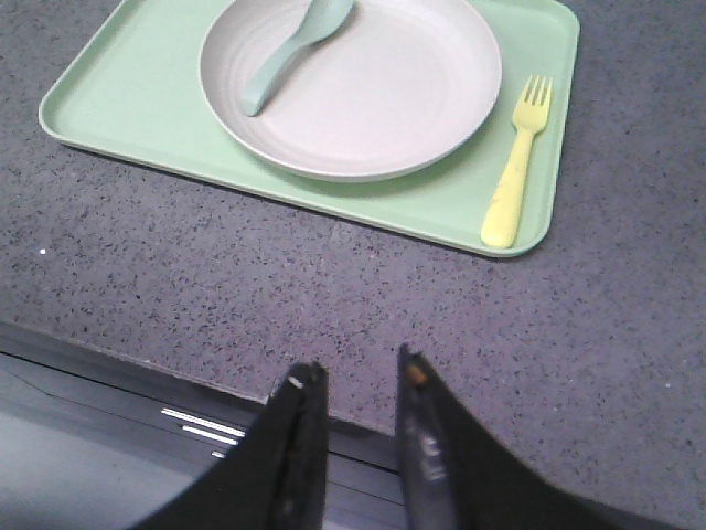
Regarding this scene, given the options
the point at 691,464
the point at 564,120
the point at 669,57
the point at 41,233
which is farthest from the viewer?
the point at 669,57

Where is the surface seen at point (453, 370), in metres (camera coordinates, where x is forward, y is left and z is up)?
(0.320, -0.061, -0.069)

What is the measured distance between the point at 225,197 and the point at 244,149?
4.1 cm

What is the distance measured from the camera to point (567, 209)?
376mm

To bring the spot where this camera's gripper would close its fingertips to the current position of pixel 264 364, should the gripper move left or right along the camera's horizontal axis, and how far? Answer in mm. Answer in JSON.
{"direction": "left", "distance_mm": 53}

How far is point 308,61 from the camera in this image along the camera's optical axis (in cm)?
44.3

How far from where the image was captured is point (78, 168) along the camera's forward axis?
0.39 metres

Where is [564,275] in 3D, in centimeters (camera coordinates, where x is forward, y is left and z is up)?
(35.1, -13.8, -1.5)

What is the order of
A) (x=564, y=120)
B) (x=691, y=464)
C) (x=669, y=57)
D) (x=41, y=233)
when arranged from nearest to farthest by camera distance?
1. (x=691, y=464)
2. (x=41, y=233)
3. (x=564, y=120)
4. (x=669, y=57)

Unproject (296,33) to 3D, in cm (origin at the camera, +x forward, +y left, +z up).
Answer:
(44.4, 4.3, 17.7)

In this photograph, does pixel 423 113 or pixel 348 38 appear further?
pixel 348 38

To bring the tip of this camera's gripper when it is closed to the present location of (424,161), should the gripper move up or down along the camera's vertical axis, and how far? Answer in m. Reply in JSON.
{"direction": "up", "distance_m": 0.091}

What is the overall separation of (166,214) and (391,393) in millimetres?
193

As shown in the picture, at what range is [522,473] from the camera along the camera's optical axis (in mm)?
72

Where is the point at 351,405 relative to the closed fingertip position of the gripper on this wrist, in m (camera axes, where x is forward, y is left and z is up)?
(0.193, 0.002, -0.055)

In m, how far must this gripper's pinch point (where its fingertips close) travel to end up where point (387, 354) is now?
0.21

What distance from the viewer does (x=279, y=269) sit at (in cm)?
35.2

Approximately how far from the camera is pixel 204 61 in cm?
40.4

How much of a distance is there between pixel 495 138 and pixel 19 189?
34.2 cm

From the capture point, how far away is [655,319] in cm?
33.6

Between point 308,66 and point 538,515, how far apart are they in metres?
0.42

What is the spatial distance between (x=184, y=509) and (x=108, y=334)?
29.2 centimetres

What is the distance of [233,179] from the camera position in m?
0.38

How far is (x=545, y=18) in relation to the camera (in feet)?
1.55

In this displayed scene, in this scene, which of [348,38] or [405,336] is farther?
[348,38]

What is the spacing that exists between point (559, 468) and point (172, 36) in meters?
0.43

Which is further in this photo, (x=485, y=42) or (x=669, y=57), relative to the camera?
(x=669, y=57)
